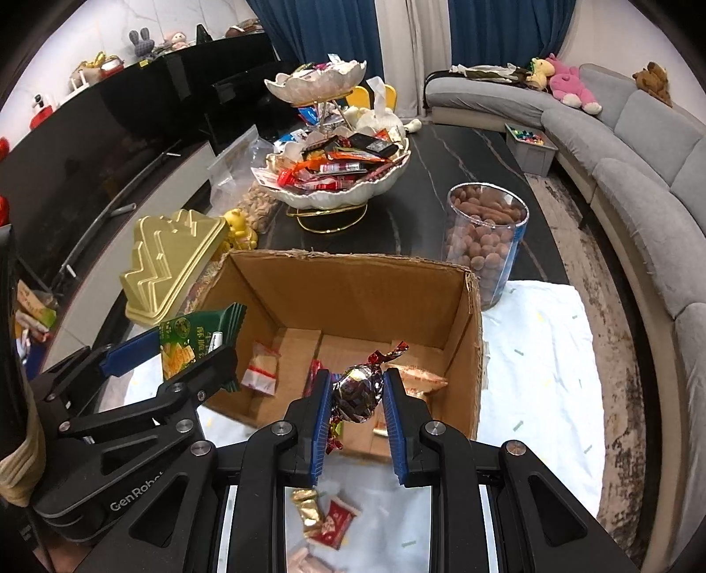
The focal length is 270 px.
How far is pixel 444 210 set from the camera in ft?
1.575

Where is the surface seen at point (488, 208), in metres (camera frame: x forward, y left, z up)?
(0.297, -0.164, 0.119)

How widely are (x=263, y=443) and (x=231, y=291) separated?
229 millimetres

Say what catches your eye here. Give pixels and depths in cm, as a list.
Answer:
- foil-wrapped candy (358, 392): 10.7 cm
- box (353, 282): 24.6 cm

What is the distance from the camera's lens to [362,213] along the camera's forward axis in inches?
19.57

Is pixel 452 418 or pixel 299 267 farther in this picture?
pixel 299 267

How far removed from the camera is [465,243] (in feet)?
0.922

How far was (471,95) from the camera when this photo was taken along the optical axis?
117.1 centimetres

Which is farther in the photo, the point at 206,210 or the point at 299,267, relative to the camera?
the point at 206,210

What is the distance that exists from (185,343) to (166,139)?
1.904m

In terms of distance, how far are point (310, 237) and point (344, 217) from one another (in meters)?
0.077

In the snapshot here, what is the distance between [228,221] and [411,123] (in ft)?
2.116

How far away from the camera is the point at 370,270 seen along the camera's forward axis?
0.744ft

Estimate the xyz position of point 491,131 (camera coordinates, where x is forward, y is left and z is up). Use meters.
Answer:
(0.722, -0.469, 0.599)

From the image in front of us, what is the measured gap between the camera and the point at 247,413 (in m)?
0.292

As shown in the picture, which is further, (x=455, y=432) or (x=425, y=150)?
(x=425, y=150)

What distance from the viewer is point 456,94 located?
3.959ft

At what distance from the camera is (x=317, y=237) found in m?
0.481
